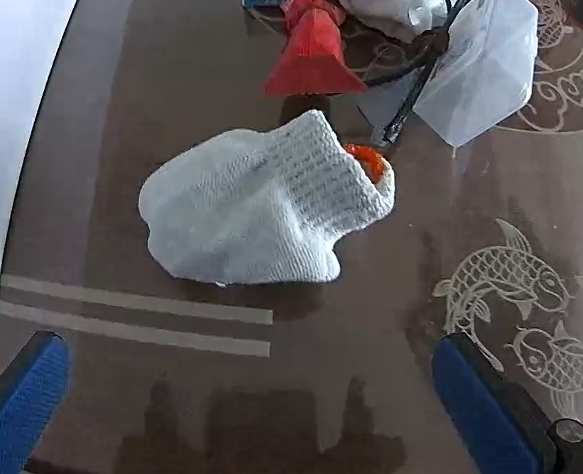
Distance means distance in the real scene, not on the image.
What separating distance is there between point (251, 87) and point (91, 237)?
11.6cm

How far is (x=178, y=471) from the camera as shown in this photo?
0.493 ft

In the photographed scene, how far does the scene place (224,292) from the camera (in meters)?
0.181

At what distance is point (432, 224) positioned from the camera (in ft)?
0.655

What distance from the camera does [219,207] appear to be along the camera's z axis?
0.153 meters

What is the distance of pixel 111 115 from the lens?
21.6 cm

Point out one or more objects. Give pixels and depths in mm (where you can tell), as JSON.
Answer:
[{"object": "white knitted sock", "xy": [258, 215], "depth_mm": 149}, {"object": "translucent plastic case", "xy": [483, 66], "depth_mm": 168}, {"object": "red pouch", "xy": [311, 59], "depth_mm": 180}, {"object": "black cable", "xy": [427, 66]}]

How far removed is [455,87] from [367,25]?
96 millimetres

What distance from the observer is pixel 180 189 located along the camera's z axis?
0.158 metres

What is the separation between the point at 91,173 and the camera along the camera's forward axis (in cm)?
20.1

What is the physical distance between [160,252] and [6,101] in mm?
119

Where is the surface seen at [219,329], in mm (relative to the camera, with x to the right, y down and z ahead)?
(-29, 38, 175)

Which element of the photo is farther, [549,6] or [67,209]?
[549,6]

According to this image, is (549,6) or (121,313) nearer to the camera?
(121,313)

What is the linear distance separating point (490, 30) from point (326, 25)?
0.080 m

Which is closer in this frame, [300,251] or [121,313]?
[300,251]

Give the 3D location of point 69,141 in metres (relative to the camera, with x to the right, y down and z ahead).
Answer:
(-0.118, -0.051, 0.208)

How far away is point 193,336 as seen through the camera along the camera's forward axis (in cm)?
17.3
